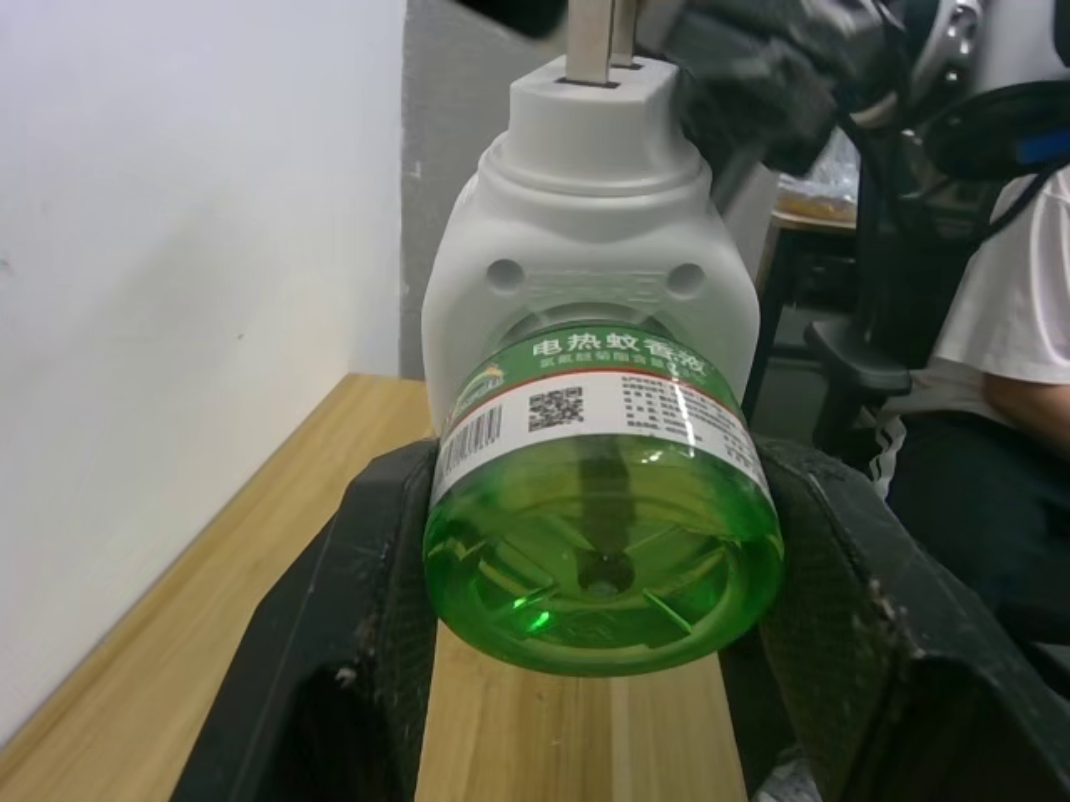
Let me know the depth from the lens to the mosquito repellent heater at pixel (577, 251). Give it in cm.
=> 9.5 cm.
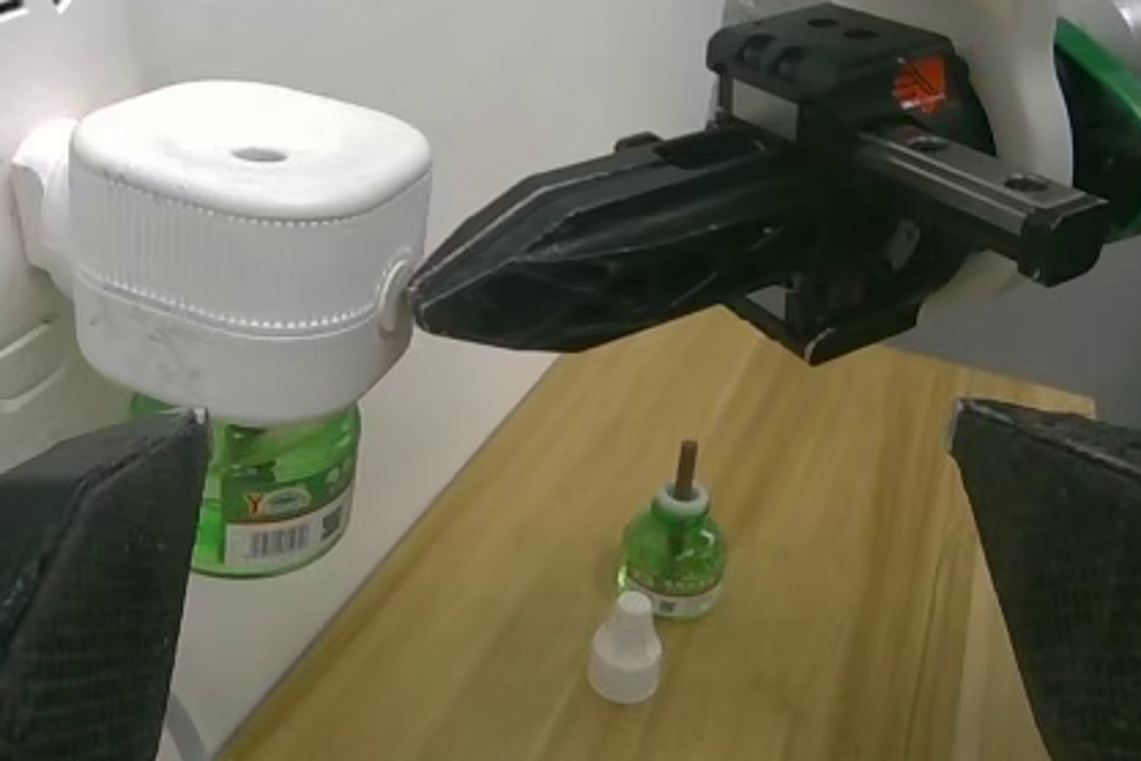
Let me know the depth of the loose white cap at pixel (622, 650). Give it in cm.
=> 40.2 cm.
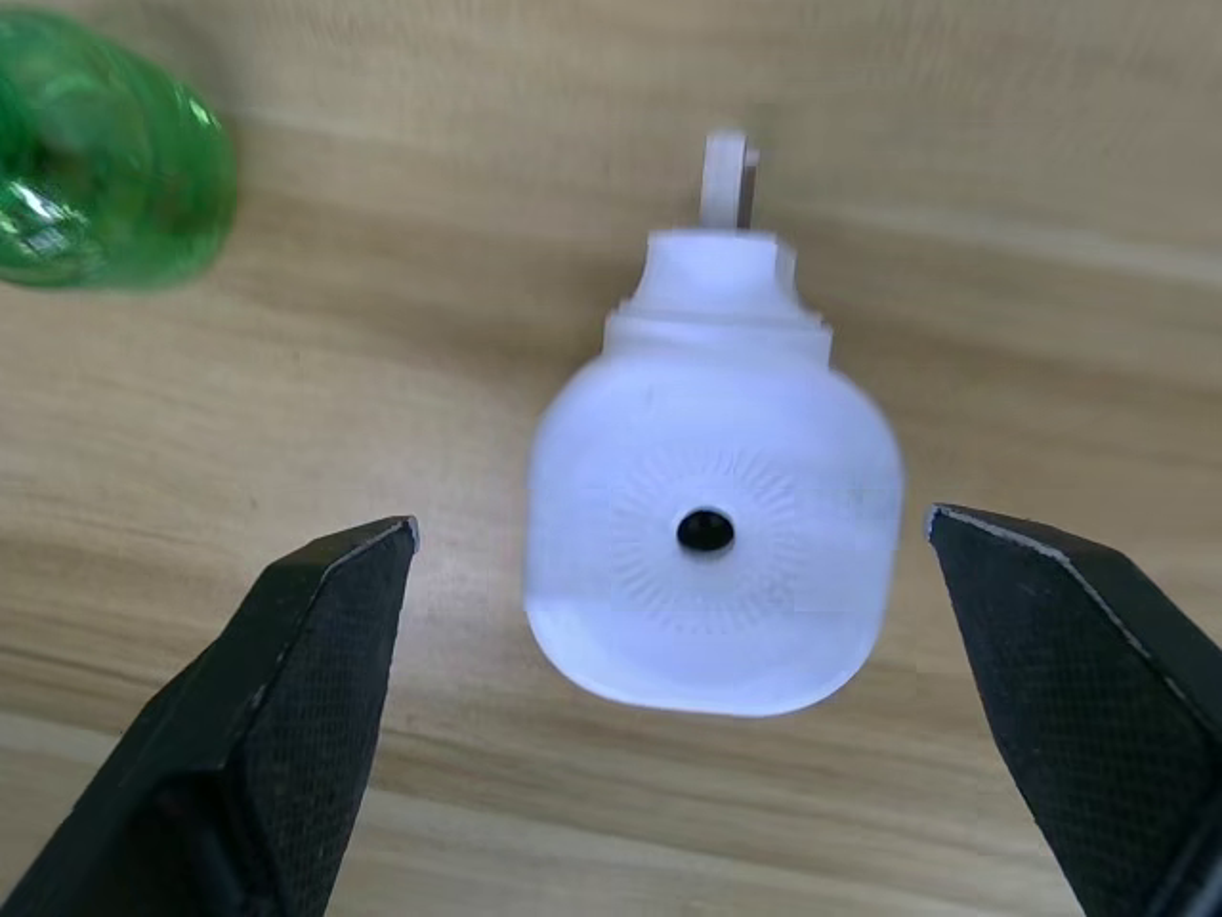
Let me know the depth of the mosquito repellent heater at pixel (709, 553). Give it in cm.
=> 10.1 cm.
